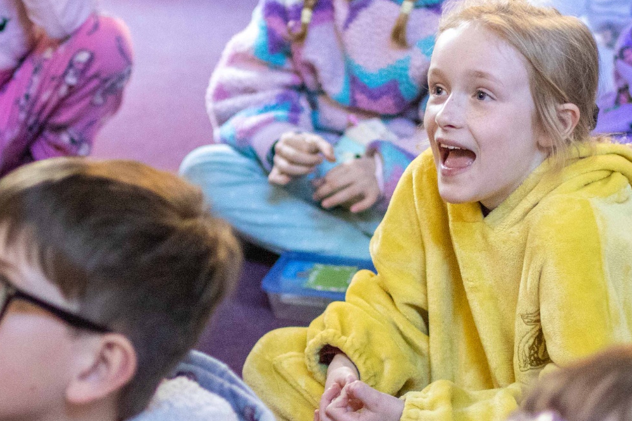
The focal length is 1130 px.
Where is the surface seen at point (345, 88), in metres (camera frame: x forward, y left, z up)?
(2.37, -0.06, 0.25)

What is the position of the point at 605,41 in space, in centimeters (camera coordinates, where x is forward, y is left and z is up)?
(264, -68, 40)

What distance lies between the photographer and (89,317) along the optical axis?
959 millimetres

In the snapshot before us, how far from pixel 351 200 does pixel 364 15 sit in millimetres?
373

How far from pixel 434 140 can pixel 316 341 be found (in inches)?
13.4

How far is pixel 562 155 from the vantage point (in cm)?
148

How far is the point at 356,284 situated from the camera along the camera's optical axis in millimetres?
1703

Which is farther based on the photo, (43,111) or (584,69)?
(43,111)

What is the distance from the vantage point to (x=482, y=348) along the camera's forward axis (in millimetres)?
1593

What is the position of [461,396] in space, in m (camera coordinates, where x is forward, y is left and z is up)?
(1.50, -0.19, -0.25)

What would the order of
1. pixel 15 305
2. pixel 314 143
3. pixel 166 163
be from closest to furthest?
pixel 15 305 < pixel 314 143 < pixel 166 163

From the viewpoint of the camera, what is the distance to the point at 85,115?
253cm

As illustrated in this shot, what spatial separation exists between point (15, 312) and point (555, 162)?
787 millimetres

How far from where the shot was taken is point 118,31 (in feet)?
8.28

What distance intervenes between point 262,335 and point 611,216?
0.88 m

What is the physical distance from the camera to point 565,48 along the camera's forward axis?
147 centimetres

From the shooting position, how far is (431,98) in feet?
5.04

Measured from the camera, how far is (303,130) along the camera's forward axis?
2412 mm

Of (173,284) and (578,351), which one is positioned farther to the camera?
(578,351)

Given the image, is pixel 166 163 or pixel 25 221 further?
pixel 166 163

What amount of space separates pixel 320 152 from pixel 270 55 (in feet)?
0.98

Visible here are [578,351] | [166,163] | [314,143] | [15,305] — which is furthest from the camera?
[166,163]

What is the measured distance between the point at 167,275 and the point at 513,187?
67 cm
